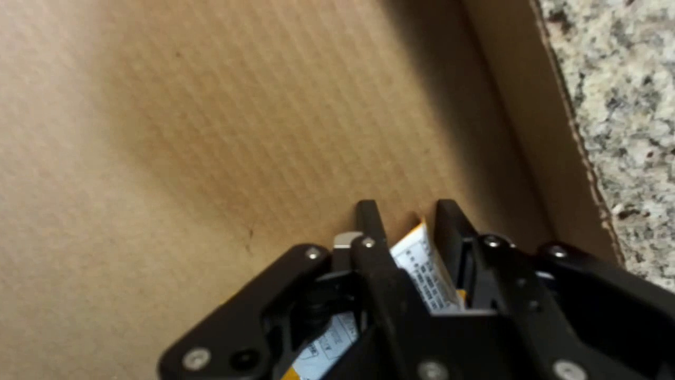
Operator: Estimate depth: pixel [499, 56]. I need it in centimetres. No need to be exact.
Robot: 15
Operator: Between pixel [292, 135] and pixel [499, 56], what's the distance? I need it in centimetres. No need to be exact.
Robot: 9
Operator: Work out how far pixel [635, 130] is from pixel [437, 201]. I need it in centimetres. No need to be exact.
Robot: 9
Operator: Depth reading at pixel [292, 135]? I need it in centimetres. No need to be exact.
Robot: 16
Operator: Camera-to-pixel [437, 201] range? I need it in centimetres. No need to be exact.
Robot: 17
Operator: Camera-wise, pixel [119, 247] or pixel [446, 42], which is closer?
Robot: pixel [446, 42]
